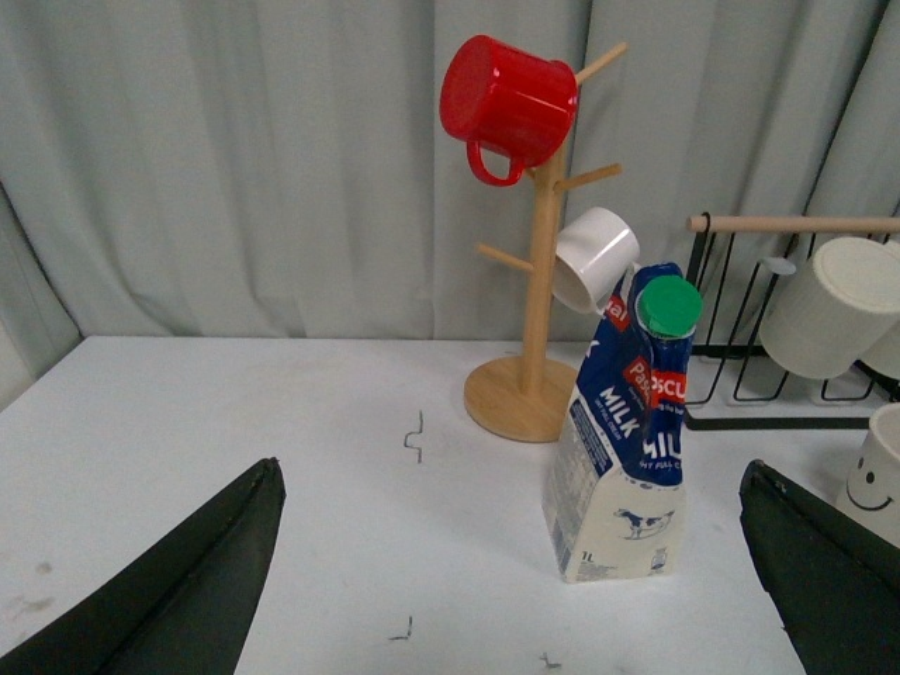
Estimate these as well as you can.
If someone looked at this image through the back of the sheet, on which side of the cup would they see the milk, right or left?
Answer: Right.
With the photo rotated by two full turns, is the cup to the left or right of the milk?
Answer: Right.
